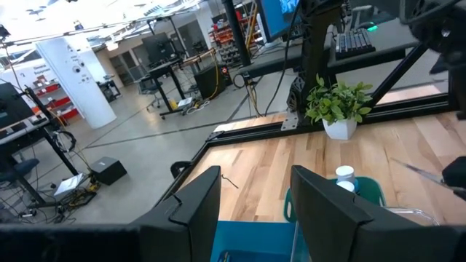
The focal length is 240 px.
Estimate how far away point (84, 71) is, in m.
4.616
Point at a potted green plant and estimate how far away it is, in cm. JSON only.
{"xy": [336, 104], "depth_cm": 55.7}
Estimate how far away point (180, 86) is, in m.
5.647
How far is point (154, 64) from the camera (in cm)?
457.7
